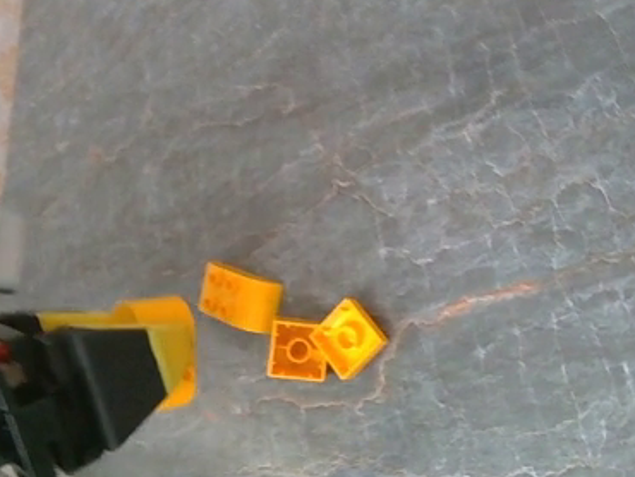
point (374, 314) depth value: 36.7 cm
more distant: point (242, 48) or point (438, 381): Point (242, 48)
measured distance point (374, 314) to point (242, 48): 21.2 cm
point (402, 458) distance from viewpoint: 34.5 cm
farther target (point (361, 304), point (246, 153)): Point (246, 153)
point (98, 404) observed depth: 30.2 cm
